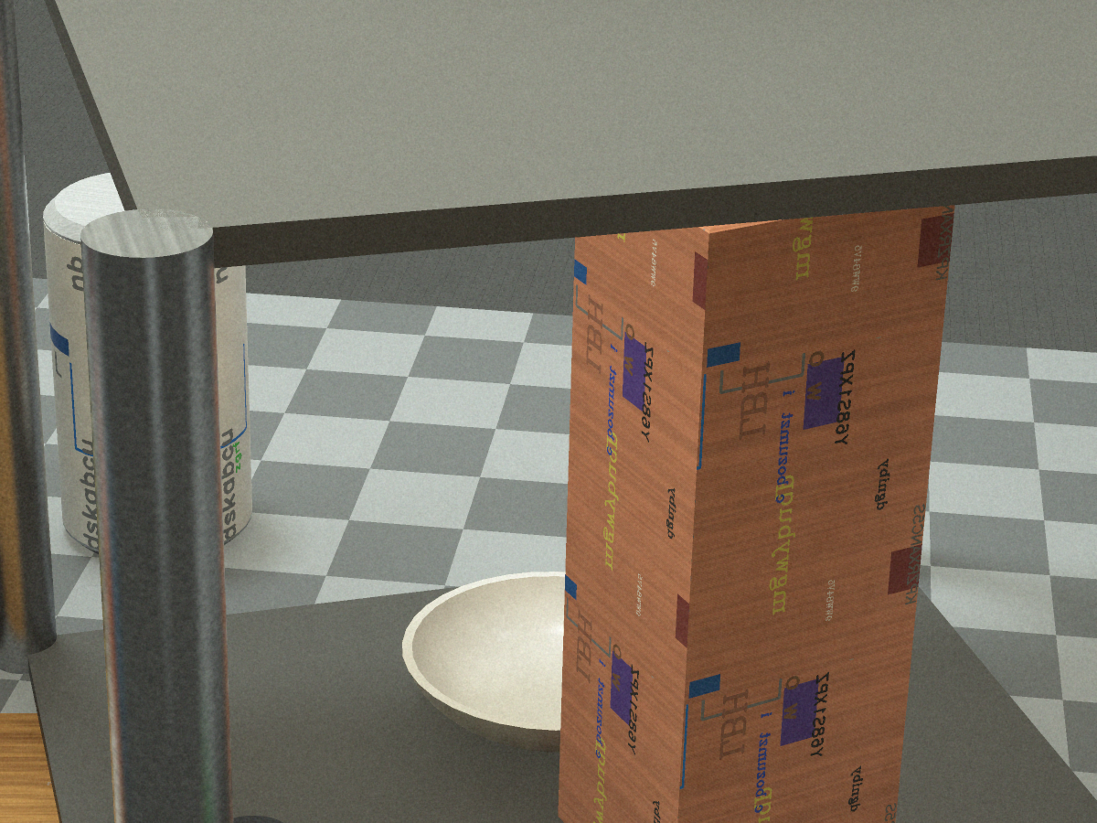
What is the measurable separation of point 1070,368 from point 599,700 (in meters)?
0.411

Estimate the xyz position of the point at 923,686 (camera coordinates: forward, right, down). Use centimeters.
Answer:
(82.1, 11.8, 8.6)

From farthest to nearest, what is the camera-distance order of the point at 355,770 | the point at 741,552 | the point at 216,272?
the point at 216,272 > the point at 355,770 > the point at 741,552

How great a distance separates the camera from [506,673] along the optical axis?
81.4 centimetres

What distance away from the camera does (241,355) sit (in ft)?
2.904

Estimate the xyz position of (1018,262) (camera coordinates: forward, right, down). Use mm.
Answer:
(3039, 547, -173)

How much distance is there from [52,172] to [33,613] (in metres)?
2.482

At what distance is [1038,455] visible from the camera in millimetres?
987

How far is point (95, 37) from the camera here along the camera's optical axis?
0.493 metres

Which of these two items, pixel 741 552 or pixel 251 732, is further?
pixel 251 732

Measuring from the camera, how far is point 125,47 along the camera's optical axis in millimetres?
489

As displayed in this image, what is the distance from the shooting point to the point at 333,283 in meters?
2.935

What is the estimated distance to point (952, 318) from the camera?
2.887 metres

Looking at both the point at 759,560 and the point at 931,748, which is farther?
the point at 931,748

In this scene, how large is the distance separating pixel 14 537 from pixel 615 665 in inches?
8.44

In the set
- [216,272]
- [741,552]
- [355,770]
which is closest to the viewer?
[741,552]

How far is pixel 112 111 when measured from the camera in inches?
17.96

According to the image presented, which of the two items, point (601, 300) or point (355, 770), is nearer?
point (601, 300)

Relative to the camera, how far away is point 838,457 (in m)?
0.661

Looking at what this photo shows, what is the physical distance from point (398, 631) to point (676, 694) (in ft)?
0.626

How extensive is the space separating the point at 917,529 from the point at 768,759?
0.073 meters

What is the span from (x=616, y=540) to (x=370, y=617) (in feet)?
0.610

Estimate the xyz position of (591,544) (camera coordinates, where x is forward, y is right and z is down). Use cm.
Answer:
(69.9, 1.1, 3.6)
